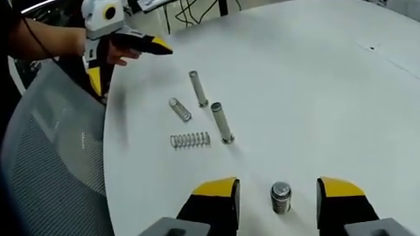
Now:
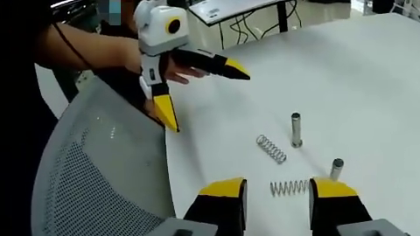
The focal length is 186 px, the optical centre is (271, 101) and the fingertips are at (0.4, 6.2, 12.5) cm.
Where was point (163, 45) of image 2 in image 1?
[102, 29]
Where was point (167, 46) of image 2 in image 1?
[105, 31]
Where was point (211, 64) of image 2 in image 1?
[142, 43]
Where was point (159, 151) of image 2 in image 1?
[100, 127]
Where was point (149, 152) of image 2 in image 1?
[91, 127]
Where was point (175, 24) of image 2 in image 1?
[111, 11]
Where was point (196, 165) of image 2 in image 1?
[124, 135]
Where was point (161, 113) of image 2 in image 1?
[93, 81]
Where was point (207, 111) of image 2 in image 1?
[140, 87]
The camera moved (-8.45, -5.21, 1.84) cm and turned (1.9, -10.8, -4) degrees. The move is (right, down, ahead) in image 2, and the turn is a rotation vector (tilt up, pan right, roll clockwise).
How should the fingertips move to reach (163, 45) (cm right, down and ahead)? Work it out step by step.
Same point in image 1: (102, 29)
Lens distortion: too large to triangulate
Estimated depth ≈ 21.5 cm
Right of the camera ≈ -14.9 cm
Down from the camera ≈ -7.8 cm
From the fingertips = (right, down, depth) - fingertips = (-14.9, -7.8, 21.5) - (0.4, 6.2, 12.5) = (-15.3, -14.0, 9.0) cm
Would the fingertips close on that exact spot? no
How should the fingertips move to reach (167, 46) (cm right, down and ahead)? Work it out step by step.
Same point in image 1: (105, 31)
Lens distortion: too large to triangulate
Estimated depth ≈ 22.4 cm
Right of the camera ≈ -14.6 cm
Down from the camera ≈ -7.7 cm
From the fingertips = (right, down, depth) - fingertips = (-14.6, -7.7, 22.4) - (0.4, 6.2, 12.5) = (-15.0, -13.9, 9.9) cm
Would the fingertips close on that exact spot? no
